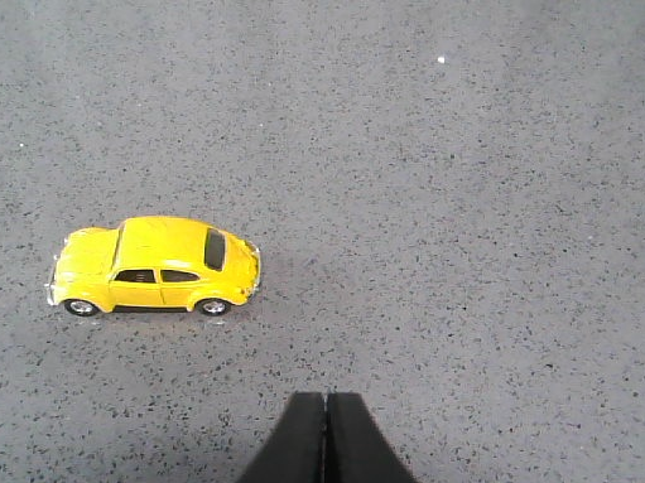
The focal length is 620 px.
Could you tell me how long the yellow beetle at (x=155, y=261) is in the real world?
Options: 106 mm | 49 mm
106 mm
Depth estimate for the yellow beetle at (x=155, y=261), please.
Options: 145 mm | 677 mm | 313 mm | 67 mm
313 mm
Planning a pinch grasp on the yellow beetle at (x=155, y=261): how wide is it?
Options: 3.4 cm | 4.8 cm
4.8 cm
